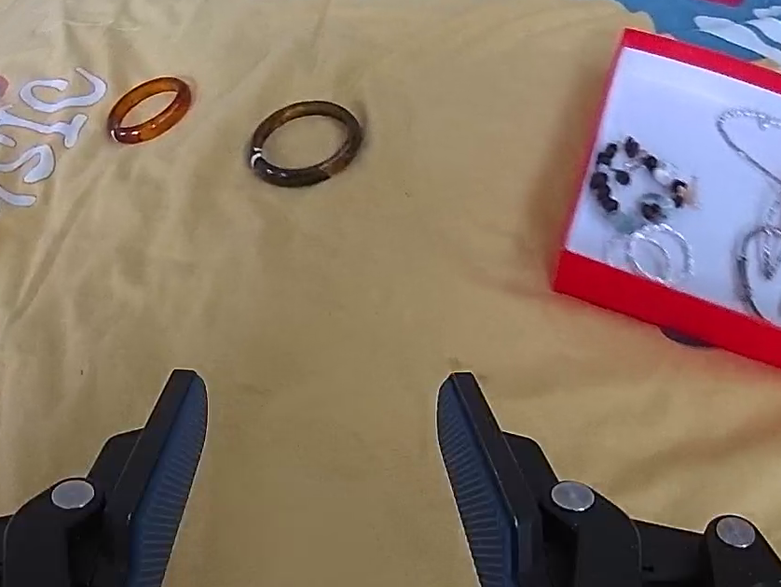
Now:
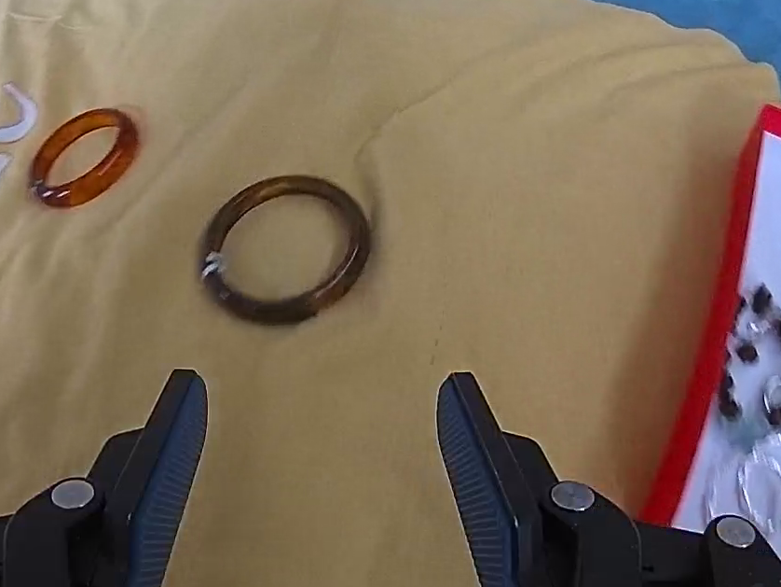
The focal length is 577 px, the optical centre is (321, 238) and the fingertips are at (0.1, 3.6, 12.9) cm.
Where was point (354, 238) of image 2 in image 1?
[351, 132]
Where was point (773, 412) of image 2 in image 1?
[646, 210]
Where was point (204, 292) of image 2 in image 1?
[252, 173]
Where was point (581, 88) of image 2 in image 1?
[501, 38]
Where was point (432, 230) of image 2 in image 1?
[401, 125]
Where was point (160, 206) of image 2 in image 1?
[213, 131]
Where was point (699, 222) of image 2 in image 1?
[584, 112]
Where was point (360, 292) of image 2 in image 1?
[357, 162]
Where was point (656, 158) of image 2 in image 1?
[553, 75]
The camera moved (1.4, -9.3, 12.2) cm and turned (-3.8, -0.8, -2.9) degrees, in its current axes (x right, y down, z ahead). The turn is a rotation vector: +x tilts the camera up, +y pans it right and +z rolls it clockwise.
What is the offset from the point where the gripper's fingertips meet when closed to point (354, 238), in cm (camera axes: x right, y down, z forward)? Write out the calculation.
Same point in image 1: (351, 132)
Lens distortion: small
Without the rotation = (351, 132) rotated by (3.8, 0.8, 2.9) degrees = (366, 94)
Shift in y = 94 - 238 = -144 px
Pixels from centre = 94 - 238 = -144 px
Depth = (focal length · move down - pixels from centre · move ahead) / shift = (577 · (-9.3) - (-144) · 12.2) / (-144) = (-5366.1 - (-1756.8)) / (-144) = -3609.3 / (-144) = 25.1 cm
Right of the camera = (x - centre x) · depth / focal length = (354 - 321) · 25.1 / 577 = 1.4 cm
Down from the camera = (y - centre y) · depth / focal length = (238 - 238) · 25.1 / 577 = 0.0 cm
Offset = (right, down, depth) - fingertips = (1.4, 0.0, 25.1) - (0.1, 3.6, 12.9) = (1.3, -3.6, 12.2) cm
Would the fingertips close on that exact spot? no
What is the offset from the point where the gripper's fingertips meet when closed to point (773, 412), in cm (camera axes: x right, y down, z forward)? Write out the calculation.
Same point in image 1: (646, 210)
Lens distortion: too large to triangulate
Estimated depth ≈ 16.7 cm
Right of the camera ≈ 17.8 cm
Down from the camera ≈ 6.9 cm
Offset = (right, down, depth) - fingertips = (17.8, 6.9, 16.7) - (0.1, 3.6, 12.9) = (17.7, 3.3, 3.8) cm
Would the fingertips close on that exact spot? no
